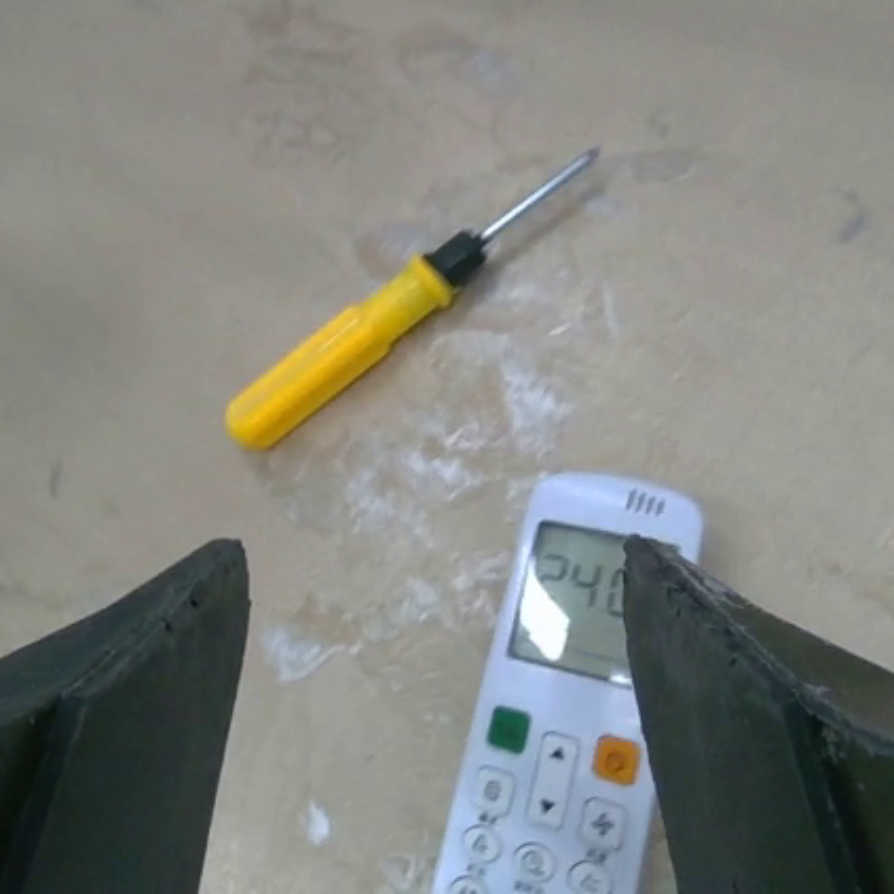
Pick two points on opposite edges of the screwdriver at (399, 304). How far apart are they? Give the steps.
Physical span ≈ 14.6 cm
Edge pixels: (233, 436), (598, 148)
Span in pixels = √((598 - 233)² + (436 - 148)²) = 465 px
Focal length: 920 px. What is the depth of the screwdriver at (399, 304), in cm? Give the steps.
Distance = focal length × physical span / span in pixels = 920 × 14.6 / 465 = 28.9 cm
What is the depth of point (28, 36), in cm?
42.0
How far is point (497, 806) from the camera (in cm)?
21.4
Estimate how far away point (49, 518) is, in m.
0.311
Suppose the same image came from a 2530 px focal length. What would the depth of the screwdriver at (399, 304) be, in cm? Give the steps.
Distance = focal length × physical span / span in pixels = 2530 × 14.6 / 465 = 79.4 cm
